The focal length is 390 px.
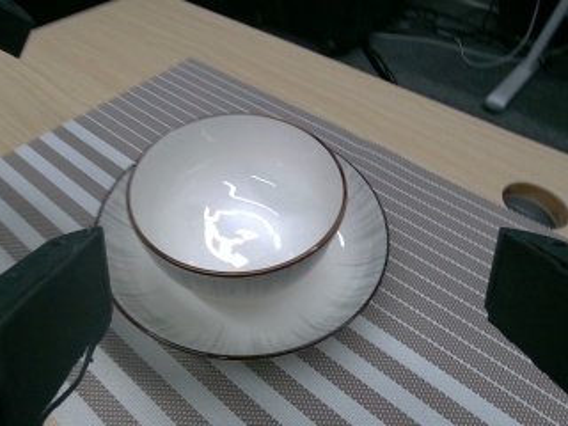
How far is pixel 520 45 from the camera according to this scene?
63.60 inches

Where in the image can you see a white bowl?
(236, 192)

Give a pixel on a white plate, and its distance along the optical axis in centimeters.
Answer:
[357, 258], 25.0 centimeters

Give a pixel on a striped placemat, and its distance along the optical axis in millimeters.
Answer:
(419, 347), 231 millimeters

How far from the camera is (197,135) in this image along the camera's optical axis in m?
0.229

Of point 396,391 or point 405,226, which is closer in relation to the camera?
point 396,391

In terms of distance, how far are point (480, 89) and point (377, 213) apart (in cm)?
161.1

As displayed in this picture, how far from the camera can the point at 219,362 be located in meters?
0.214

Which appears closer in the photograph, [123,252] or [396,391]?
[396,391]

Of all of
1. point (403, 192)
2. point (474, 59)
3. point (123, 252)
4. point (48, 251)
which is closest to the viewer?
point (48, 251)

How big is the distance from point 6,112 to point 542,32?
1.849 m

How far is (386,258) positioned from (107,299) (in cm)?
17.8

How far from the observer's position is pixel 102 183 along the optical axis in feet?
0.962

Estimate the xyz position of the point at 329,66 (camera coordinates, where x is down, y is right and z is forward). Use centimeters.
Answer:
(-16.3, 5.0, 43.3)

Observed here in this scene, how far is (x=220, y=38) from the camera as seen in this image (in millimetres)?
459

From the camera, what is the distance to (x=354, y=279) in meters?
0.237

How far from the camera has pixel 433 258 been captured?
0.897ft

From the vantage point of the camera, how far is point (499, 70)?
1.714 m

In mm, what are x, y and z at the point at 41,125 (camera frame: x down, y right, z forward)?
(-79, -218, 334)

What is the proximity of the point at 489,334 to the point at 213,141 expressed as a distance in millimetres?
203
